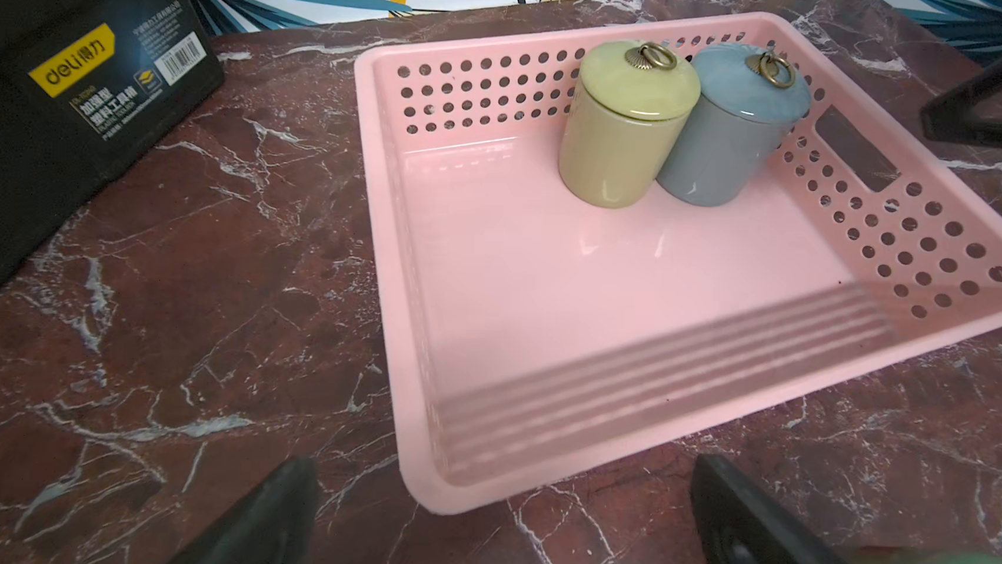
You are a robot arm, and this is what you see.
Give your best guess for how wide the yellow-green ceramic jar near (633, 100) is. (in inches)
My estimate is 2.9 inches.

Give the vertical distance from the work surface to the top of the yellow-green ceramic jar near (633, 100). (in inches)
Its top is 4.0 inches up.

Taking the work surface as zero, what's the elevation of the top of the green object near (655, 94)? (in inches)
It reaches 3.8 inches.

